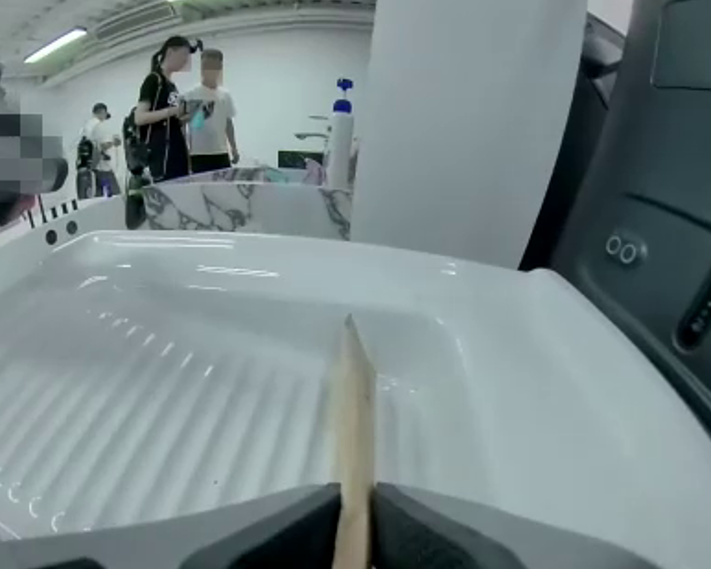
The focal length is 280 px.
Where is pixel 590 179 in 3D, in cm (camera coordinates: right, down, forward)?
(30.2, -15.3, 30.3)

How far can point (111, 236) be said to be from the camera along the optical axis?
0.237 m

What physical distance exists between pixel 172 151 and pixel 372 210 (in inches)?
76.67

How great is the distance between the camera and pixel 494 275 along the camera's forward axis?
231 mm

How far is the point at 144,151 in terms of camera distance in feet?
5.084

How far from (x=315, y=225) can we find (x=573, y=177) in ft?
1.398

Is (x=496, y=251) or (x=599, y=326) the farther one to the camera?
(x=496, y=251)

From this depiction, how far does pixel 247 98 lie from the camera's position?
2.394 m

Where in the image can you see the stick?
(356, 413)

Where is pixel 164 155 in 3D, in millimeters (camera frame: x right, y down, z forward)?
(-1213, -889, 1597)

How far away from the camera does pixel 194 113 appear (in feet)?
5.444

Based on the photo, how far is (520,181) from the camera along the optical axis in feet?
1.047

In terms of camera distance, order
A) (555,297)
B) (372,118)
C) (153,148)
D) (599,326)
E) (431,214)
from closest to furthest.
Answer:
(599,326), (555,297), (372,118), (431,214), (153,148)

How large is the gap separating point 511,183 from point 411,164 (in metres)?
0.125

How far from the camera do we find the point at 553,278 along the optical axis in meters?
0.214

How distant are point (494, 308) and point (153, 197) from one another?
655 mm

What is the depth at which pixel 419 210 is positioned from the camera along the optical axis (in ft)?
1.146

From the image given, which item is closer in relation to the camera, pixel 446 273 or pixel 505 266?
pixel 446 273
